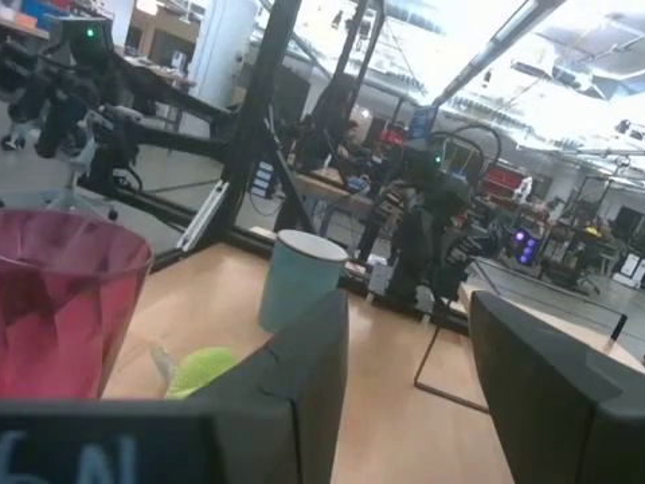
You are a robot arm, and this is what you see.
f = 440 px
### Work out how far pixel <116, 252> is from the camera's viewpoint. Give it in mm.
287mm

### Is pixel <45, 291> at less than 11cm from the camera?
no

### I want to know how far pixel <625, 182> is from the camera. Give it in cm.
480cm

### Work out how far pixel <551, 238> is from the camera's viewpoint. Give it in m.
5.01m

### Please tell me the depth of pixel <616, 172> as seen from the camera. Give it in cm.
482cm

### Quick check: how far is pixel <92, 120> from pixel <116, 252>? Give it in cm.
65cm

